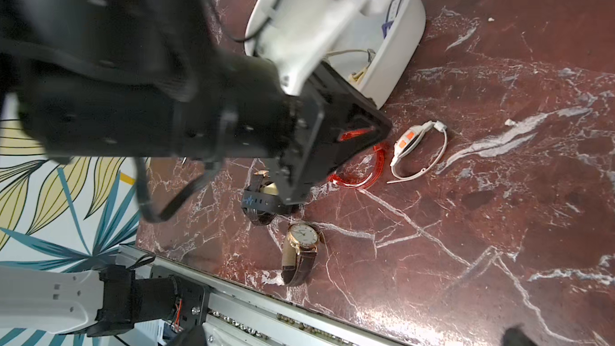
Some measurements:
Query: What is the Euclidean distance from the gripper fingertips to the watch at 302,237 in millimetres? Number only.
Result: 268
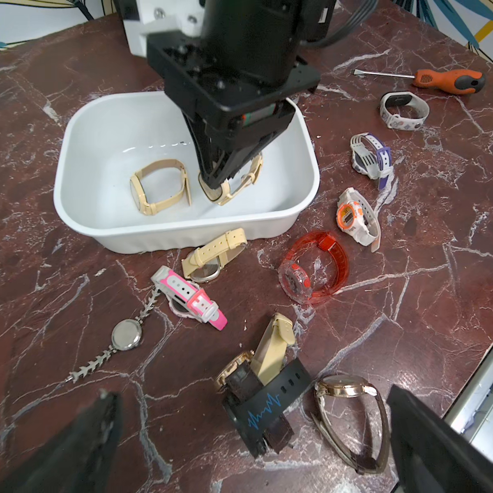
Query: What is the Euclidean distance from the gripper fingertips to the beige watch at 149,209 in millimetres? Number only.
Result: 251
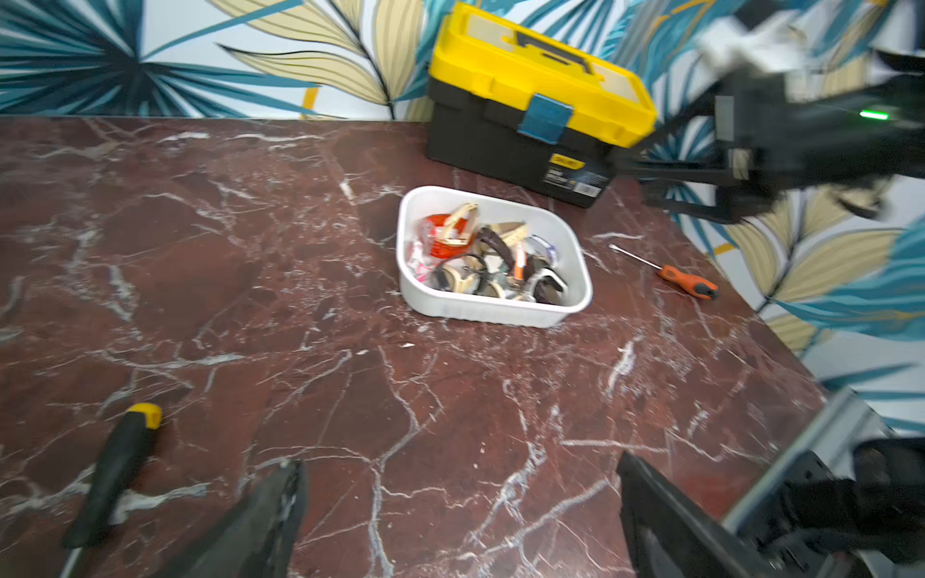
Query: What is the Euclidean distance from the gripper fingertips to the screwdriver at 130,442 in millimetres? Number only.
Result: 293
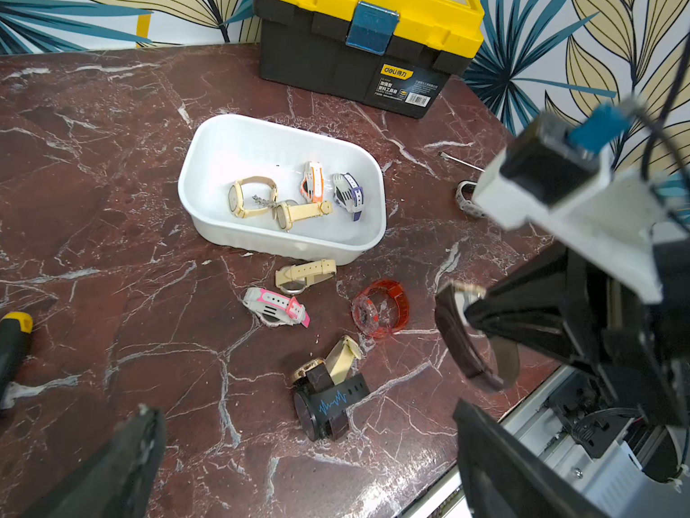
Query: What is the Euclidean distance from the gripper fingertips to the black-and-yellow screwdriver at 8,346 in millimetres? Number only.
Result: 313
